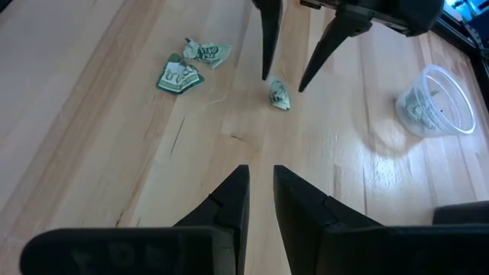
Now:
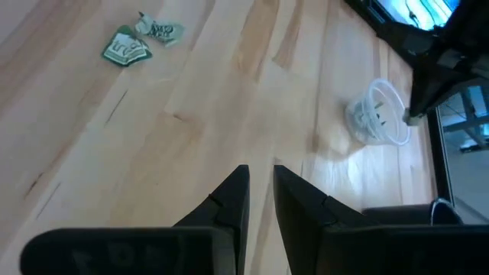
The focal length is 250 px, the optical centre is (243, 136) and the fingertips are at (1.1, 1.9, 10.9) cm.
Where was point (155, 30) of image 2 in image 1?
[201, 53]
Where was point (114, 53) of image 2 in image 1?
[167, 82]
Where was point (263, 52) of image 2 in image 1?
[304, 58]
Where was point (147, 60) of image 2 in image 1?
[199, 84]
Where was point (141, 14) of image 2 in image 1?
[188, 40]
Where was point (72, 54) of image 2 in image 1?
[131, 90]
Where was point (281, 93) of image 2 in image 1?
[328, 97]
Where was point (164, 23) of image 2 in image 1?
[209, 45]
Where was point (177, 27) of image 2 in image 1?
[222, 47]
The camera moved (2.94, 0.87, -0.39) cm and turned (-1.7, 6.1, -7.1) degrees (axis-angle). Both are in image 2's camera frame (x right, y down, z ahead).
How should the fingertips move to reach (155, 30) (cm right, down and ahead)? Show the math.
Match in image 1: (201, 53)
Lens distortion: small
Corrected for the turn = (201, 53) rotated by (1.7, -6.1, 7.1) degrees = (184, 36)
Parallax in x = 184 - 155 = 29 px
Pixels from centre = 184 - 243 = -59 px
Depth = (focal length × move right - pixels from centre × move ahead) / parallax = (250 × 2.94 - (-59) × (-0.39)) / 29 = (735 - 23.01) / 29 = 711.99 / 29 = 24.6 cm
Right of the camera = (x - centre x) × depth / focal length = (155 - 243) × 24.6 / 250 = -8.7 cm
Down from the camera = (y - centre y) × depth / focal length = (30 - 136) × 24.6 / 250 = -10.4 cm
From the fingertips = (right, down, depth) - fingertips = (-8.7, -10.4, 24.6) - (1.1, 1.9, 10.9) = (-9.8, -12.3, 13.7) cm
Would the fingertips close on that exact spot? no
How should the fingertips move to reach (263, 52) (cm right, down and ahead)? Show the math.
Match in image 1: (304, 58)
Lens distortion: small
Corrected for the turn = (304, 58) rotated by (1.7, -6.1, 7.1) degrees = (286, 58)
Parallax in x = 286 - 263 = 23 px
Pixels from centre = 286 - 243 = 43 px
Depth = (focal length × move right - pixels from centre × move ahead) / parallax = (250 × 2.94 - 43 × (-0.39)) / 23 = (735 - (-16.77)) / 23 = 751.77 / 23 = 32.7 cm
Right of the camera = (x - centre x) × depth / focal length = (263 - 243) × 32.7 / 250 = 2.6 cm
Down from the camera = (y - centre y) × depth / focal length = (52 - 136) × 32.7 / 250 = -11.0 cm
From the fingertips = (right, down, depth) - fingertips = (2.6, -11.0, 32.7) - (1.1, 1.9, 10.9) = (1.5, -12.9, 21.8) cm
Would the fingertips close on that exact spot? no
